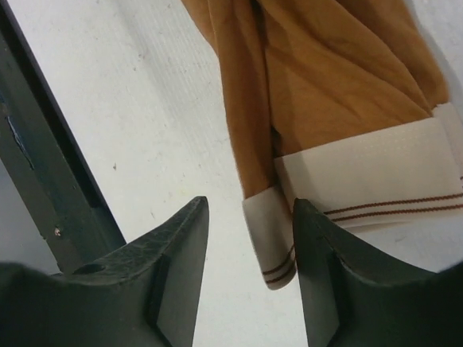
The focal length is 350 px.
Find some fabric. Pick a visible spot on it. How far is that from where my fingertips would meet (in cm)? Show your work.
Where the fingertips would meet: at (249, 206), depth ≈ 14.9 cm
Fabric: at (348, 136), depth ≈ 13.5 cm
Forward = object depth − fingertip depth = 13.5 − 14.9 = -1.4 cm
Right of the fingertips ≈ 3.9 cm
Down from the fingertips ≈ -2.9 cm
Straight-line distance = √(forward² + right² + down²) = √((-1.4)² + 3.9² + (-2.9)²) = 5.1 cm
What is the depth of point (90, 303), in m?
0.045
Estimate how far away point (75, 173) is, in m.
0.327
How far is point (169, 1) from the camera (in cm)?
19.9
